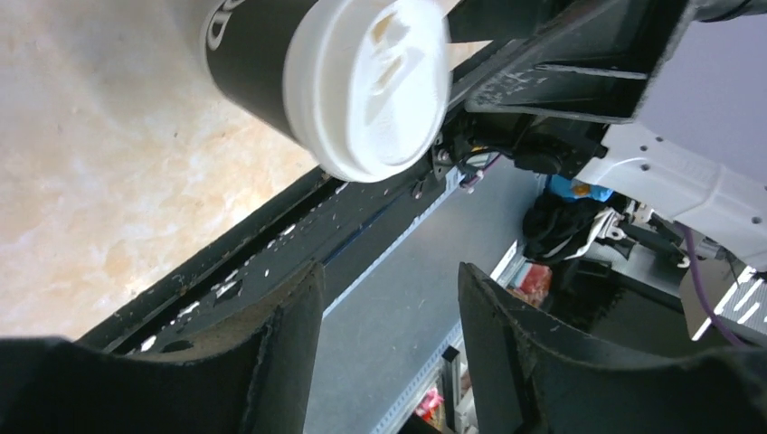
the round white plastic lid separation from fingertips: 7 cm
